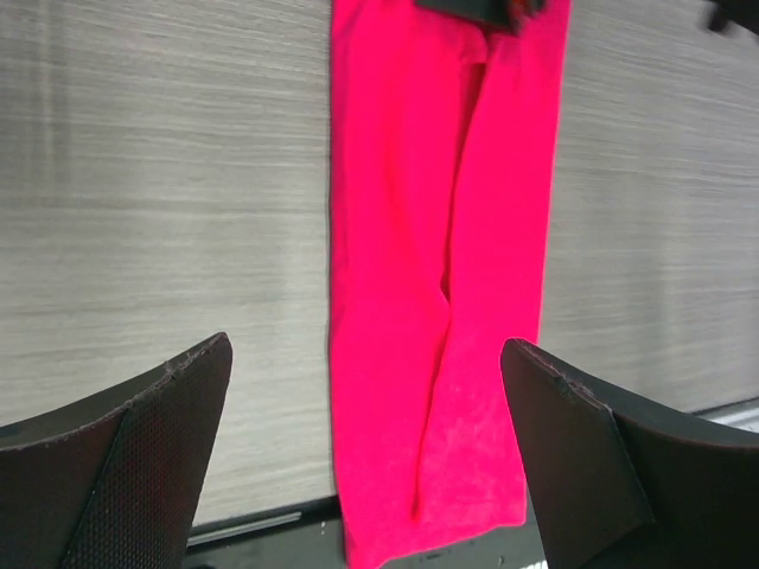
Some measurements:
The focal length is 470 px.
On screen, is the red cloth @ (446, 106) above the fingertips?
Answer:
yes
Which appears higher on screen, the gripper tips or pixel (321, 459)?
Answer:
the gripper tips
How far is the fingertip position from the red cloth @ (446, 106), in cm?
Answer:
28.0
